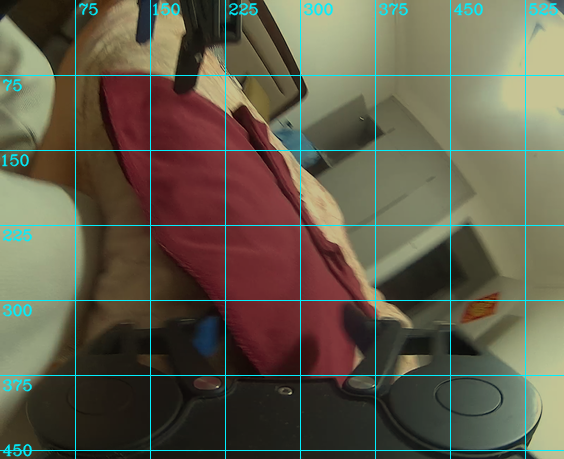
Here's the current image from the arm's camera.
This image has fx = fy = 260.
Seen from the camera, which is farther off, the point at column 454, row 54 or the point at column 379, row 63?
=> Probably the point at column 379, row 63.
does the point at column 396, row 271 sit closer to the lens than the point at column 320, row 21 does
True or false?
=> False
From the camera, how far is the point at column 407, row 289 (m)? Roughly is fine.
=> About 4.2 metres.
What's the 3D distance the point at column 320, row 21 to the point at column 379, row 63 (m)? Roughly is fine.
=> The distance is about 1.1 metres.
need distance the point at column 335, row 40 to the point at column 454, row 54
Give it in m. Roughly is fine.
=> Roughly 1.3 metres.
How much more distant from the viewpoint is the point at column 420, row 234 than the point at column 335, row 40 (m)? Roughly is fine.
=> 0.8 metres farther.
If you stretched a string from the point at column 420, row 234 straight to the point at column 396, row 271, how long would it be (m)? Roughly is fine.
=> That's roughly 0.5 metres.
